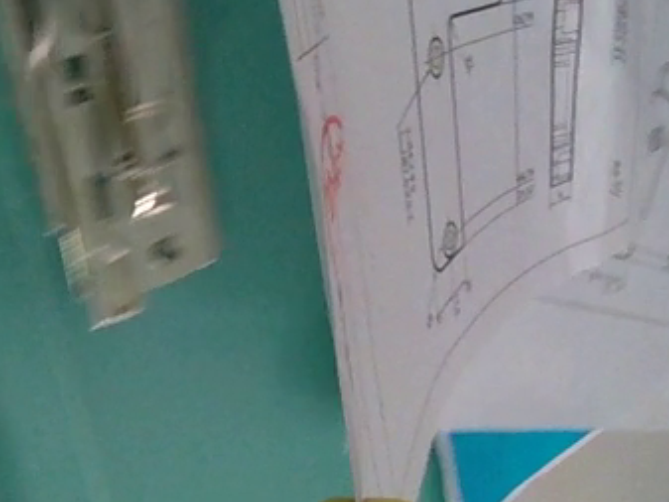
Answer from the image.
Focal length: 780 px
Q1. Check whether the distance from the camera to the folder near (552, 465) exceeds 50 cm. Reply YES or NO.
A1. NO

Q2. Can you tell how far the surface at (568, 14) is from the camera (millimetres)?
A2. 206 mm

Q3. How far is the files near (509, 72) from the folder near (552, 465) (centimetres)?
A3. 14.7 cm

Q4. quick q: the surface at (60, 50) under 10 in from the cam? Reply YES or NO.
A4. YES

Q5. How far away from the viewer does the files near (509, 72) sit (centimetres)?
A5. 19.4 cm

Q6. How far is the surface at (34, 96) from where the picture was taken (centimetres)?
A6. 13.6 cm

